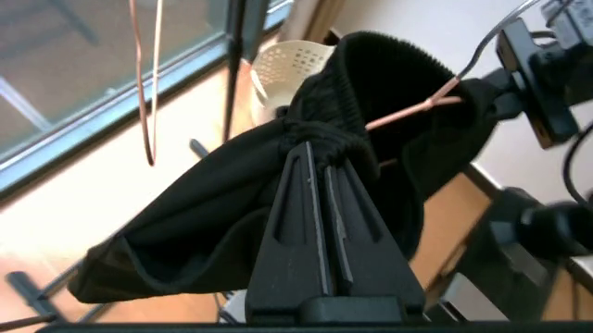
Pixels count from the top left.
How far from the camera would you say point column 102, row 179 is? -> 3.8 ft.
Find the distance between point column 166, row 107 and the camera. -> 4.4 ft.
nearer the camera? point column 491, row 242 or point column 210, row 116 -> Point column 491, row 242.
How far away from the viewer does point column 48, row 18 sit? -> 2.7 ft.
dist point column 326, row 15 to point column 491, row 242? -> 4.2 ft.
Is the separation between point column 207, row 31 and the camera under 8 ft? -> Yep.
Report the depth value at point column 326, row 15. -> 4.7 ft.
